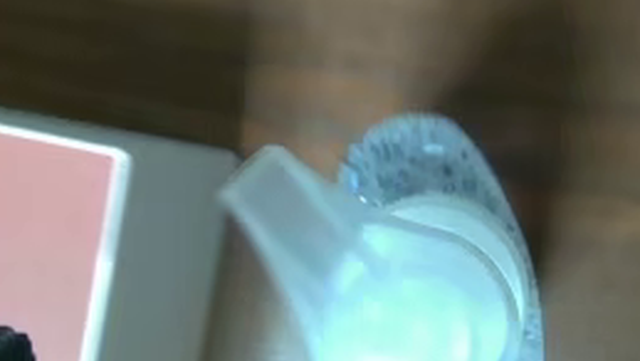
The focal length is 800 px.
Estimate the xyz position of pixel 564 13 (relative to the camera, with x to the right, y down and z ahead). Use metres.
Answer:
(0.088, -0.060, 0.277)

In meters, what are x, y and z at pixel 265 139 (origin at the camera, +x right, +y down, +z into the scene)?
(-0.019, -0.016, 0.302)

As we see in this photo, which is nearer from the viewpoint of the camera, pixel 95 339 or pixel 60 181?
pixel 95 339

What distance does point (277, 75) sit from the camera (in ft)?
0.986

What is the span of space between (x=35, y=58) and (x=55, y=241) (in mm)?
71

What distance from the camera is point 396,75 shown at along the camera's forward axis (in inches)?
11.46

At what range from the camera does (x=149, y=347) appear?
10.02 inches

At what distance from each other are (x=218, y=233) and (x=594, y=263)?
136mm

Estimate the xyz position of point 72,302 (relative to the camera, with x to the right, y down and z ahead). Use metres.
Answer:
(-0.093, 0.046, 0.319)

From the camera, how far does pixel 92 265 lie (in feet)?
1.042

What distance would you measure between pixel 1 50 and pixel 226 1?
0.093m

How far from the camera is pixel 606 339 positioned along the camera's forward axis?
27.8cm

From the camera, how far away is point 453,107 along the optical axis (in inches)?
11.29

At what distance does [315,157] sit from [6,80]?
12.7cm

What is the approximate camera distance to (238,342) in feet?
1.005

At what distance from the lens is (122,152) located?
0.218 meters

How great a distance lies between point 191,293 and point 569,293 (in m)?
0.131

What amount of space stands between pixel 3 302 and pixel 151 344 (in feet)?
0.323

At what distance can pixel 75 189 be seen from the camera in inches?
12.56
